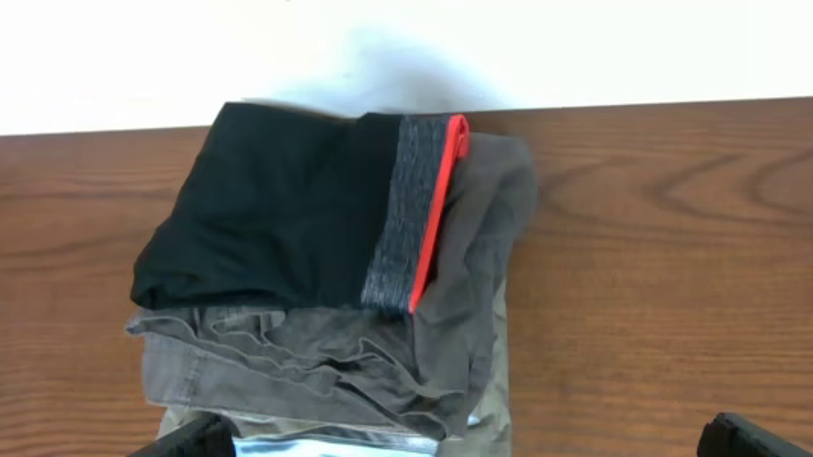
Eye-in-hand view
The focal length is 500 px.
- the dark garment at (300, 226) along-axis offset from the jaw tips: 29.1 cm
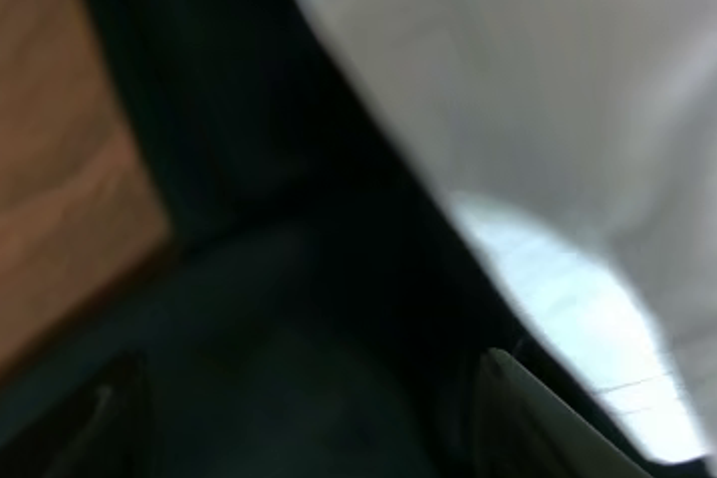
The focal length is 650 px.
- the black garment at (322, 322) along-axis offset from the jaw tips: 5.8 cm
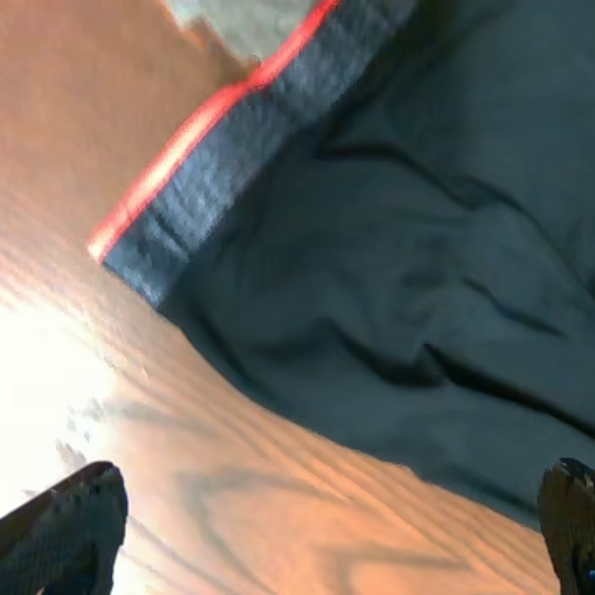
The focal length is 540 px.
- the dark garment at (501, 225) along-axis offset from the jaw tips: 28.9 cm
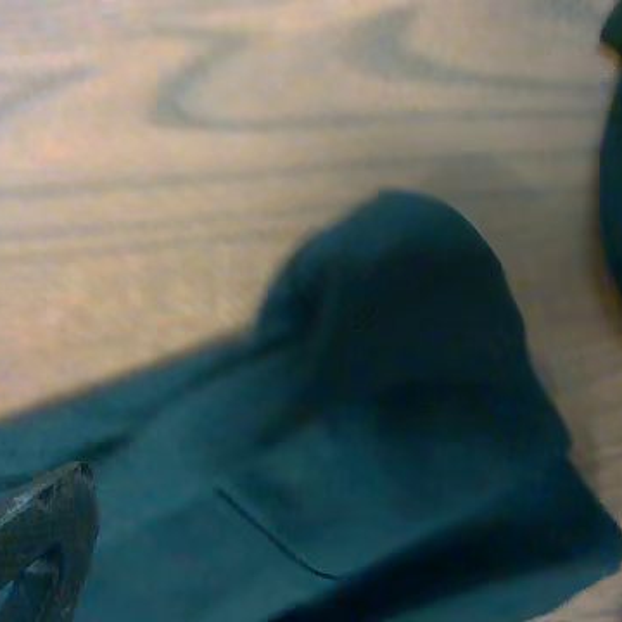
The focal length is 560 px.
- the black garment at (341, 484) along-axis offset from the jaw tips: 7.8 cm
